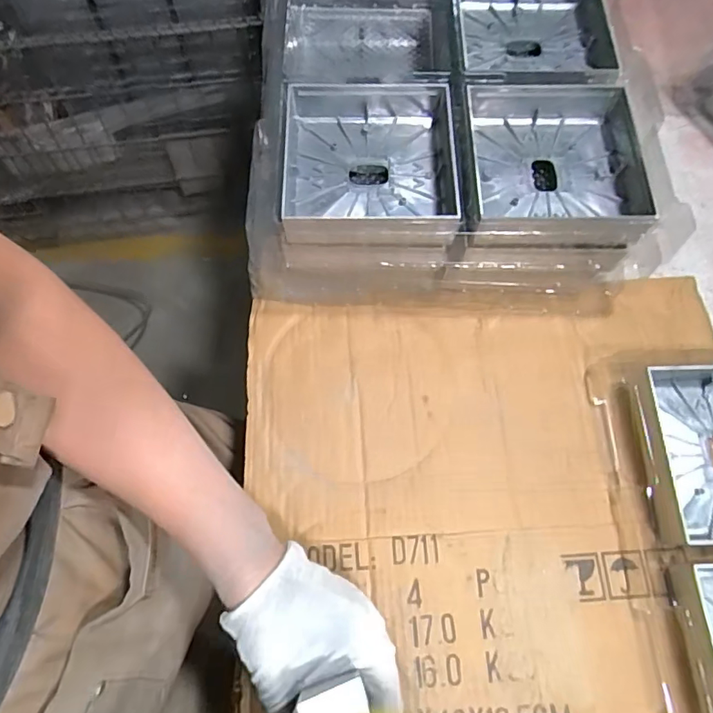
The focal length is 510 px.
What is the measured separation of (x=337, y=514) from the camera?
40.7 centimetres

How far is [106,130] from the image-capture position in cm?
107.7

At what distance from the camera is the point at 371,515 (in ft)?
1.33

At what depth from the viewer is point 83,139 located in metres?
1.07

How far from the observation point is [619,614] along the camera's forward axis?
38.4 cm

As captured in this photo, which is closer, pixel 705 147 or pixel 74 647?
pixel 74 647

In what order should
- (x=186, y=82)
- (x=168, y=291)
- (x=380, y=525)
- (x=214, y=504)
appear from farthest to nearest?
1. (x=168, y=291)
2. (x=186, y=82)
3. (x=380, y=525)
4. (x=214, y=504)

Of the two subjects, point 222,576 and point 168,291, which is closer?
point 222,576

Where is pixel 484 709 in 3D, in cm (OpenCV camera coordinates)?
(9.1, 25.0, 36.0)

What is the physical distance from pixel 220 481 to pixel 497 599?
23.0 centimetres

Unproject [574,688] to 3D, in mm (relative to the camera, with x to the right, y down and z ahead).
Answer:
(157, 240, 367)

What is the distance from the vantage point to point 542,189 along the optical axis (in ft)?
1.43

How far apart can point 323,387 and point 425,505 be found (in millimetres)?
131

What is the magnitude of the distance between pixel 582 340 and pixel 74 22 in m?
1.12

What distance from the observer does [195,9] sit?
105.8 centimetres

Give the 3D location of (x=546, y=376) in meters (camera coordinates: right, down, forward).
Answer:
(0.168, 0.018, 0.449)

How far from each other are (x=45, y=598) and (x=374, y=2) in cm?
59.5

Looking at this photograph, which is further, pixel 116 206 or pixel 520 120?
pixel 116 206

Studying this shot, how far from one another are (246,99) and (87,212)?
1.804 ft

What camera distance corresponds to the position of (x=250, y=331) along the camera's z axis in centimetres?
46.6

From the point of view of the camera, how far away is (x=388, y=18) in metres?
0.54

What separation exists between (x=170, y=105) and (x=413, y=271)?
88.2 cm

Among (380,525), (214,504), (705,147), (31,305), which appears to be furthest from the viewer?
(705,147)
